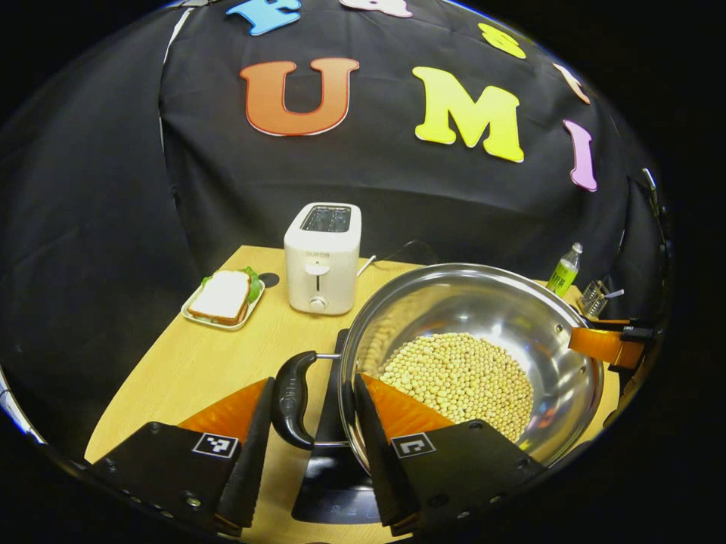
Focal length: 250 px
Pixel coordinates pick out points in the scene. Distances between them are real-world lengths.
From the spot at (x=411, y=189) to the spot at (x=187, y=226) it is 25.7 inches.
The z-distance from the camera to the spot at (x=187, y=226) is 22.0 inches.
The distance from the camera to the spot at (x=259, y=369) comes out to 11.7 inches.
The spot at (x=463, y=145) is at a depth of 21.3 inches.
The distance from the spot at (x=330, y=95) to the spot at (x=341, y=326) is 24.3 inches.
